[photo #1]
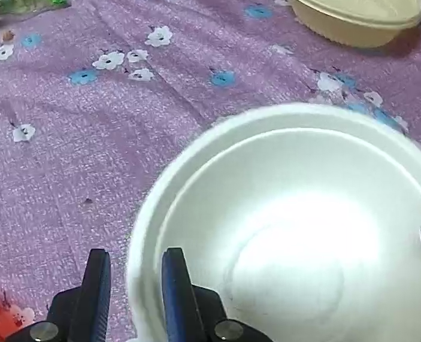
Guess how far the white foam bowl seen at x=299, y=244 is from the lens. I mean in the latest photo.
183 mm.

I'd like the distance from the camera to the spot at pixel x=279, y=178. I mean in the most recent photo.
181 mm.

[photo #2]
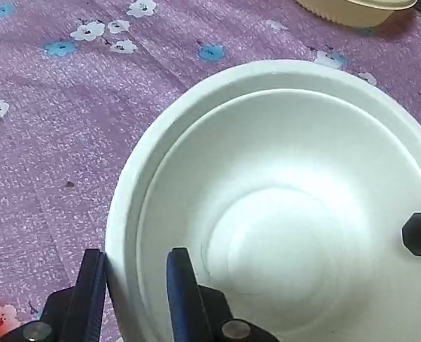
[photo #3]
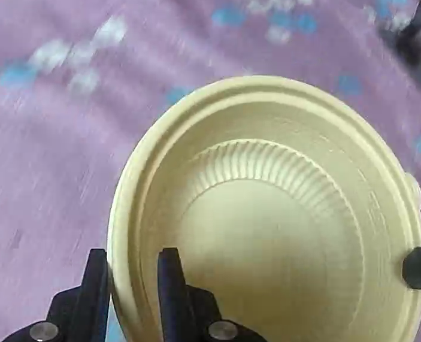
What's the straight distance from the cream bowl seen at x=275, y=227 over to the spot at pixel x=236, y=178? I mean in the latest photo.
31 mm.

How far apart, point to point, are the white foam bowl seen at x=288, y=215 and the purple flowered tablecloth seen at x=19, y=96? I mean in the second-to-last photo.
189 mm.

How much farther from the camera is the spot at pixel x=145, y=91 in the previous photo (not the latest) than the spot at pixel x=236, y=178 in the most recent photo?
64 mm.

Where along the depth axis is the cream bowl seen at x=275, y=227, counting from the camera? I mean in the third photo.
171 mm.

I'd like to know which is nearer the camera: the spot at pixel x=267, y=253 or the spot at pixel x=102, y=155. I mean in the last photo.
The spot at pixel x=267, y=253.

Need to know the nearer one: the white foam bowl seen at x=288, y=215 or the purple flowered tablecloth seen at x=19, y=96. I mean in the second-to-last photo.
The white foam bowl.

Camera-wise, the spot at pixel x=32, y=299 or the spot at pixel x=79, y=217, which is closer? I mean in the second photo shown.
The spot at pixel x=32, y=299.

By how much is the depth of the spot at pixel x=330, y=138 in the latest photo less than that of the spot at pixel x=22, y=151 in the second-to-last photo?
33 mm.

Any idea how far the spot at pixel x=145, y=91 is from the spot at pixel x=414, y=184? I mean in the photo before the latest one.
169 mm.

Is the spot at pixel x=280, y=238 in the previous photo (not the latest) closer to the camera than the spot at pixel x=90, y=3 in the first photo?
Yes.

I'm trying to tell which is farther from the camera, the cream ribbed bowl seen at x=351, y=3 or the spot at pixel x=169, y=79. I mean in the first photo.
The cream ribbed bowl seen at x=351, y=3.

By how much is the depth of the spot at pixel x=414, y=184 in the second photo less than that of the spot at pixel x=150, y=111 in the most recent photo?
80 mm.

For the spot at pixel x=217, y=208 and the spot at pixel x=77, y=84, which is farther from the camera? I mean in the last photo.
The spot at pixel x=77, y=84.

